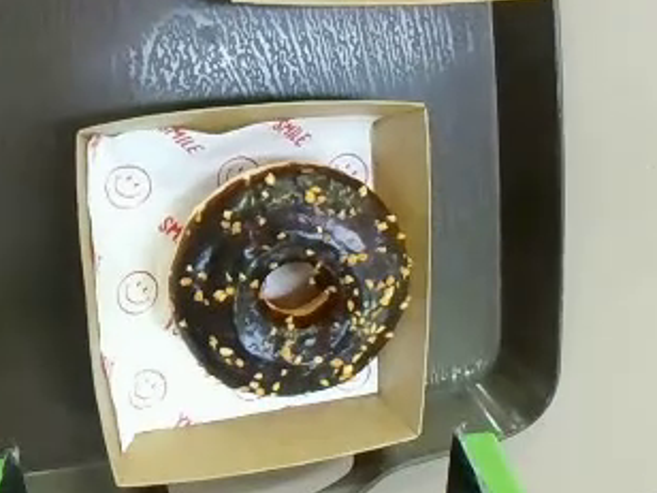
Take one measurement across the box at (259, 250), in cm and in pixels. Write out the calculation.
Real span ≈ 14.7 cm
Edge pixels: (248, 106), (278, 470)
Span in the image = √((278 - 248)² + (470 - 106)²) = 365 px
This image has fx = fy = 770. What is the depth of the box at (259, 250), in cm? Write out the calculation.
Distance from the camera = focal length · real span / span in the image = 770 · 14.7 / 365 = 31.0 cm
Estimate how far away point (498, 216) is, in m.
0.35
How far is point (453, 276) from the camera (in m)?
0.35
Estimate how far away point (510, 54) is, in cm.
32.2
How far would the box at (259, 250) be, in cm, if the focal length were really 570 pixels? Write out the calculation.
Distance from the camera = focal length · real span / span in the image = 570 · 14.7 / 365 = 23.0 cm
